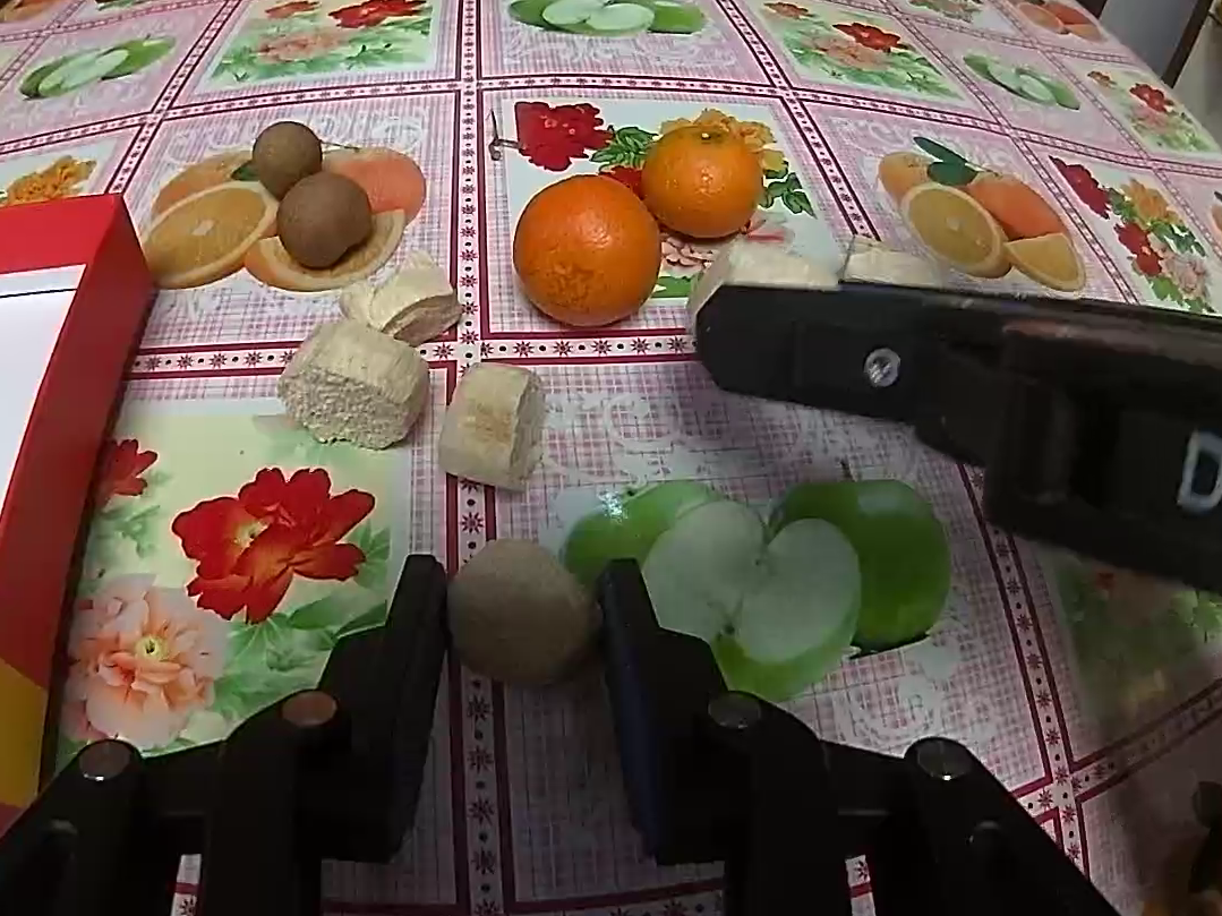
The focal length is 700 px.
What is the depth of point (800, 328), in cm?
9.7
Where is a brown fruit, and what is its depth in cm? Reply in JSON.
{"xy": [325, 215], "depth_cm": 16.8}
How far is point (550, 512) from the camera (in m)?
0.140
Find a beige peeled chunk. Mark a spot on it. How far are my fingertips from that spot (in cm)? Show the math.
Where the fingertips would meet: pixel (520, 579), depth ≈ 13.1 cm
Beige peeled chunk: pixel (357, 384), depth ≈ 12.8 cm
Ahead = object depth - fingertip depth = 12.8 - 13.1 = -0.3 cm
Right of the fingertips ≈ -3.0 cm
Down from the fingertips ≈ -3.7 cm
Straight-line distance = √(ahead² + right² + down²) = √((-0.3)² + (-3.0)² + (-3.7)²) = 4.8 cm
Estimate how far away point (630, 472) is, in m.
0.145
